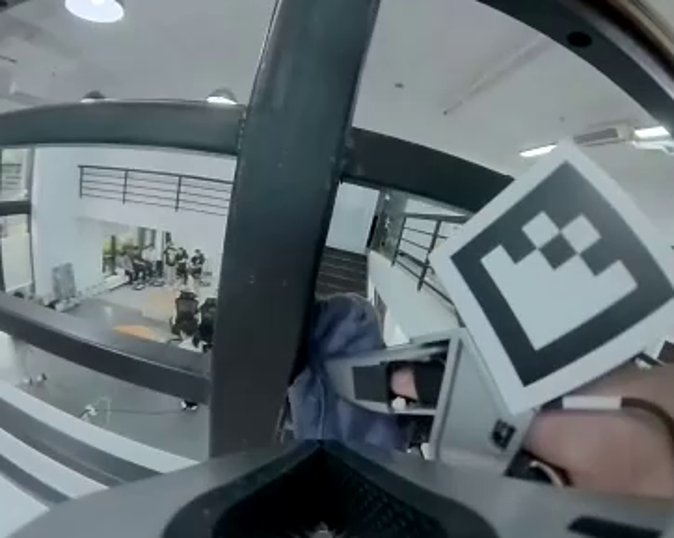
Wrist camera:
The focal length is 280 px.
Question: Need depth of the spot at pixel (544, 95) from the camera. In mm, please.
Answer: 3593mm

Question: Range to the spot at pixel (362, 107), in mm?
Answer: 5650mm

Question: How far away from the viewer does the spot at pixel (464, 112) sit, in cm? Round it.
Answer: 530cm

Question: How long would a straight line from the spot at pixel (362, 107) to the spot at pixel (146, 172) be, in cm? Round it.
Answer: 520cm

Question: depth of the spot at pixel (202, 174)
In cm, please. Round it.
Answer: 610cm

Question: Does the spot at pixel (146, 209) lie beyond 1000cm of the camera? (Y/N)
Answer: N

